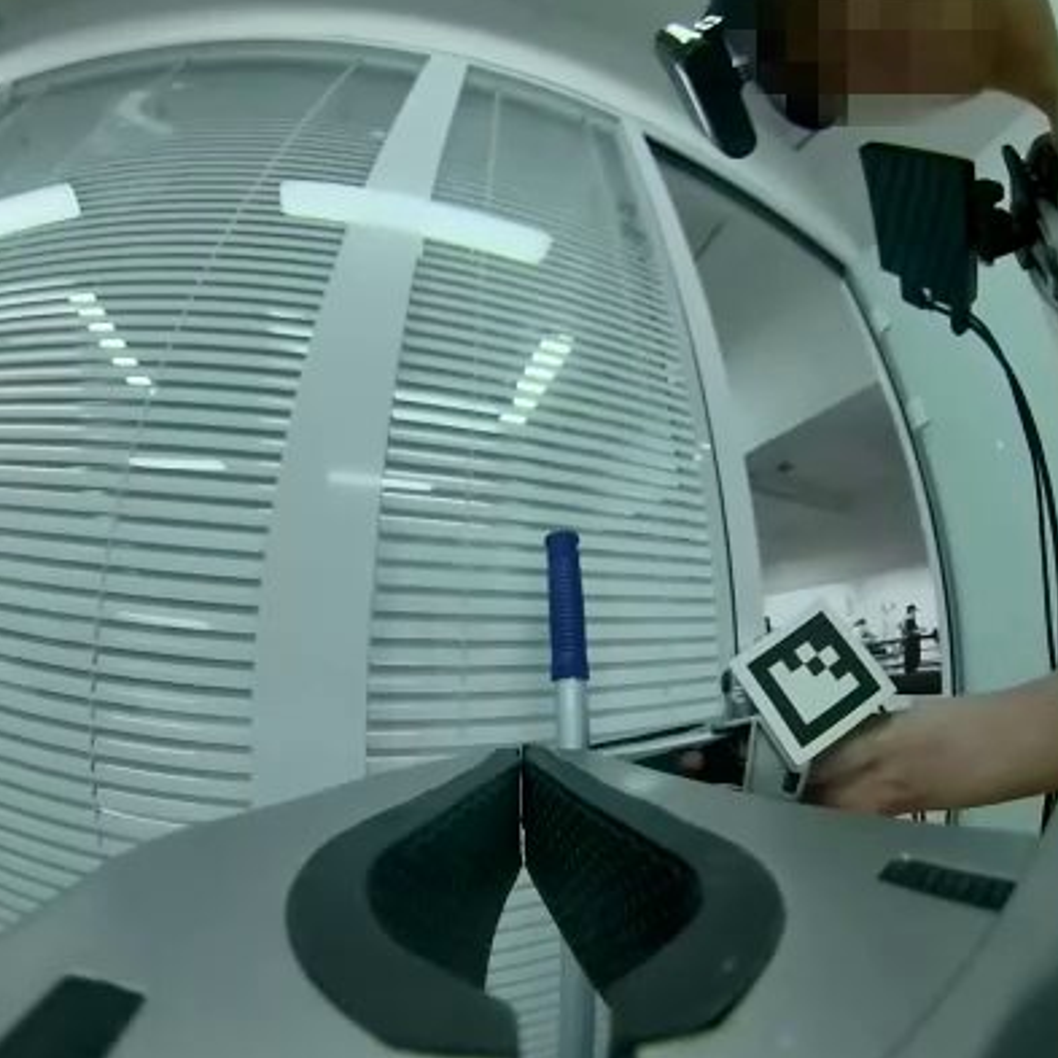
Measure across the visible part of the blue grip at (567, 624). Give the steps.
Actual size: about 12.5 cm
Endpoints: (561, 531), (571, 676)
Size in pixels = sqrt((571 - 561)^2 + (676 - 531)^2) = 145 px
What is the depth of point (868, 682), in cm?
16.7
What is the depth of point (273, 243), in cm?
39.2
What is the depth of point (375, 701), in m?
0.325
